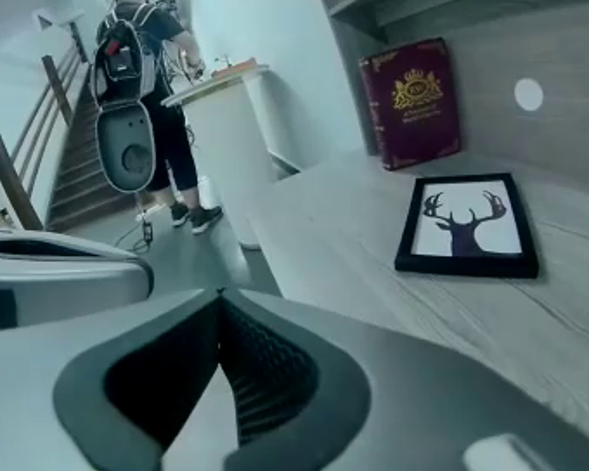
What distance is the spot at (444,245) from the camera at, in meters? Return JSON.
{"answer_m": 0.309}

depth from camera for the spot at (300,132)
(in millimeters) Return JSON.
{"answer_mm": 1310}

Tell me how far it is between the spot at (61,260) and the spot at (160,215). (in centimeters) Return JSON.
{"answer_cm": 205.3}

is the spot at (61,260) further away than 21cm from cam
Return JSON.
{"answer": false}

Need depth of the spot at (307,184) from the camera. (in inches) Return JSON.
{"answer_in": 22.9}

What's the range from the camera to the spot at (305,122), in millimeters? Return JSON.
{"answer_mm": 1189}

